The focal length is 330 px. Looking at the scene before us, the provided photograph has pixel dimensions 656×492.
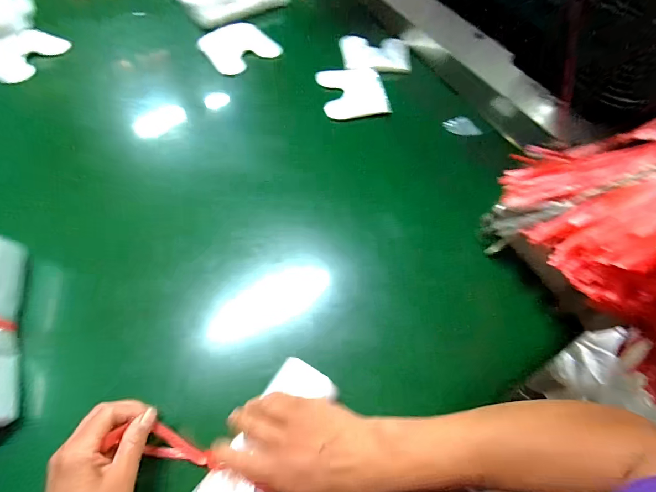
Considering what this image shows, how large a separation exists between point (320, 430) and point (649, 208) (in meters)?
0.358

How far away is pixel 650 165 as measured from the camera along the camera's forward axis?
13.21 inches

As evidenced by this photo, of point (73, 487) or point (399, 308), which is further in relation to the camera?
point (399, 308)

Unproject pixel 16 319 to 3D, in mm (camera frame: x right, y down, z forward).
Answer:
(-351, 83, 373)

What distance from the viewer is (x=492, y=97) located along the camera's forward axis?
553 millimetres

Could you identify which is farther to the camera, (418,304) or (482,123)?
(418,304)

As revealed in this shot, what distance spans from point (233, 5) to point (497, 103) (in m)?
0.521

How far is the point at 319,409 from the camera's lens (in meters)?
0.297

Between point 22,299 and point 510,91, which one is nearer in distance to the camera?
point 22,299

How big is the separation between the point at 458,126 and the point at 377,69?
18.5 centimetres

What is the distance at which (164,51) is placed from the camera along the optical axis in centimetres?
70.0

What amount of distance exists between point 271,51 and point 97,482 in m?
0.675

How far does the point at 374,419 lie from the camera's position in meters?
0.287

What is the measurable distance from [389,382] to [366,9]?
0.815 meters

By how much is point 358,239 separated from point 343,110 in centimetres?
32.9

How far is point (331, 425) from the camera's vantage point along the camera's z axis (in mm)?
285

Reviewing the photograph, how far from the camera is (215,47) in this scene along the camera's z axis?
23.73 inches

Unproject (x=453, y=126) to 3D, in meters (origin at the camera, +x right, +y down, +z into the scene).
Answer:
(0.217, -0.206, 0.572)

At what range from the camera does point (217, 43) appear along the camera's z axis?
1.990 feet

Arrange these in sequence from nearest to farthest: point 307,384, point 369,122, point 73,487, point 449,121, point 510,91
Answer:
1. point 73,487
2. point 307,384
3. point 510,91
4. point 449,121
5. point 369,122

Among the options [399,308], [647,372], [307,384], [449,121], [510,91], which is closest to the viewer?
[307,384]

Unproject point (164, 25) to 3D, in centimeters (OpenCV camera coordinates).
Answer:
(-33.7, -45.5, 68.2)

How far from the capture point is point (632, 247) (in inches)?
11.51
